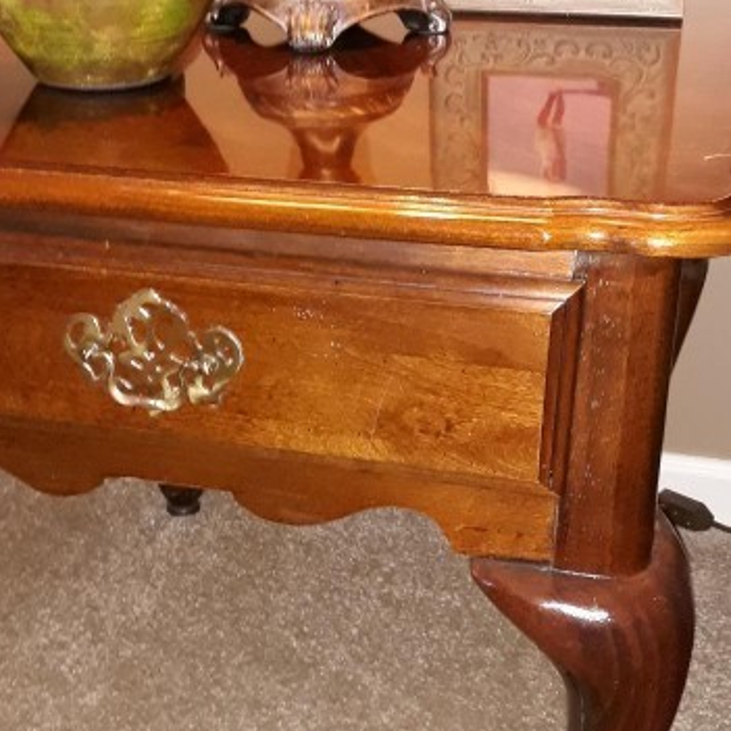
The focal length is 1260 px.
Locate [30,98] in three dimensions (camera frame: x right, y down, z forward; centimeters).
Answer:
(-21, -16, 77)

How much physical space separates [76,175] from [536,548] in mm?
311

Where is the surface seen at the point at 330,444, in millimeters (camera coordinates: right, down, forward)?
(-19, 43, 679)

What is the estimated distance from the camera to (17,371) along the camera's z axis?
0.70 metres

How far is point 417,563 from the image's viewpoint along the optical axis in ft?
4.59

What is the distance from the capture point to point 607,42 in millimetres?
927

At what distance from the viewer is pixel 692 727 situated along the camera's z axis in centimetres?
118

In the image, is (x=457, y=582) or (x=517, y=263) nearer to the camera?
(x=517, y=263)

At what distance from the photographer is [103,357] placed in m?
0.69

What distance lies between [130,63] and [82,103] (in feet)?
0.13

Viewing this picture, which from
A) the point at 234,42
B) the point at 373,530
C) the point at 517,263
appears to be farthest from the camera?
the point at 373,530

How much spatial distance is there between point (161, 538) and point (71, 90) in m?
0.74

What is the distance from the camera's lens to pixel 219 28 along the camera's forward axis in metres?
0.98

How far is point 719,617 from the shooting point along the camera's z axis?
4.34 ft

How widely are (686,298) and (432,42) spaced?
0.93ft

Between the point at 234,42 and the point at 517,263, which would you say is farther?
the point at 234,42

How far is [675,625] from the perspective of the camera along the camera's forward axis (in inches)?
27.1

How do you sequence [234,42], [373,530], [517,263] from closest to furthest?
[517,263] < [234,42] < [373,530]

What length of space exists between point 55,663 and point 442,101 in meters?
0.73

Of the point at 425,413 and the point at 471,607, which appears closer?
the point at 425,413

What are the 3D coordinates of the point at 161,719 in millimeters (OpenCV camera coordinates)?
(-189, 329, 1157)

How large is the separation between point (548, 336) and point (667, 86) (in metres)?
0.26

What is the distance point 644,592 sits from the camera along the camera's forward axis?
0.68m
